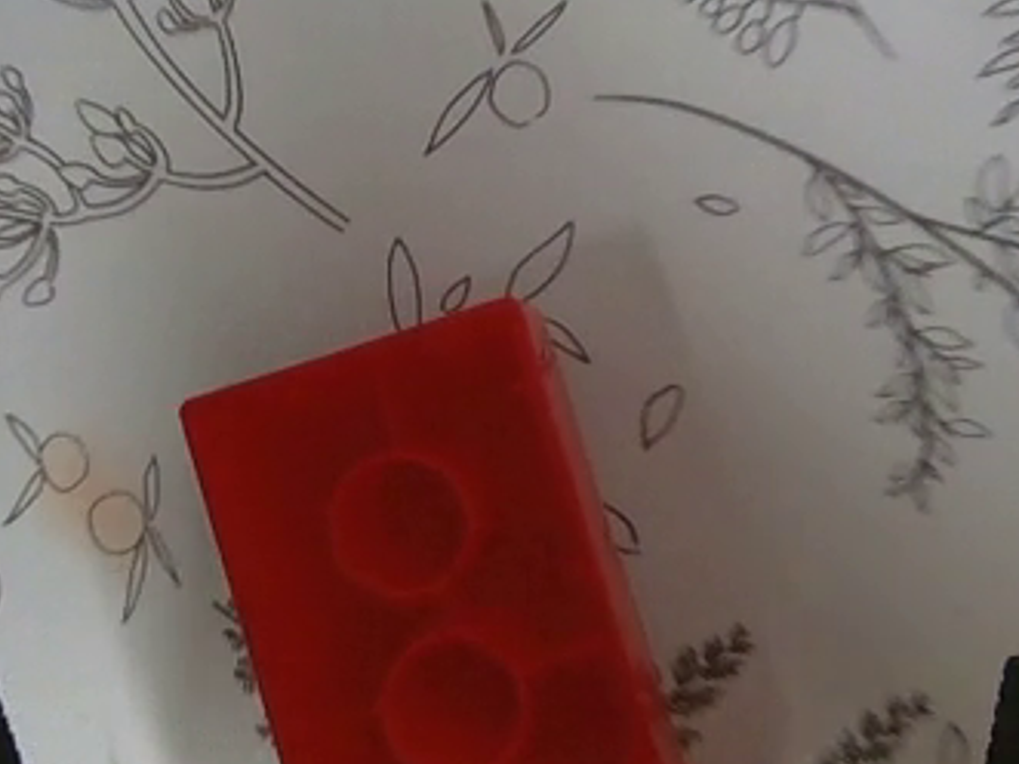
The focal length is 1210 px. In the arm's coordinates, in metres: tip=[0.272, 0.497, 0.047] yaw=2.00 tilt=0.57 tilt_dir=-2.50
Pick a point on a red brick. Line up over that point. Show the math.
Red brick: pixel (447, 663)
Where the gripper would land: (515, 696)
Offset right in the image ≈ -0.005 m
Offset up in the image ≈ 0.002 m
Image right, in the arm's axes = (cos(yaw), sin(yaw)) = (cos(2.00), sin(2.00)) = (-0.416, 0.909)
Image up, in the arm's axes = (-sin(yaw), cos(yaw)) = (-0.909, -0.416)
Move = offset right × image right + offset up × image up = -0.005 × (-0.416, 0.909) + 0.002 × (-0.909, -0.416) = (0.000, -0.005) m
Goal = tip + move = (0.272, 0.497) + (0.000, -0.005) = (0.272, 0.492) m
Length of the move = √(0.000² + (-0.005)²) = 0.005 m
Lined up before the move (within 0.02 m)? 0.005 < 0.02, so yes
